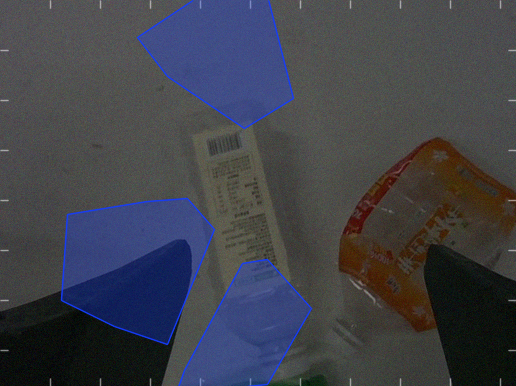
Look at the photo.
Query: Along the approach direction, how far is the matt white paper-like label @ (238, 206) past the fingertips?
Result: Around 114 millimetres.
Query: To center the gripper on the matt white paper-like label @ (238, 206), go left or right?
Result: Left.
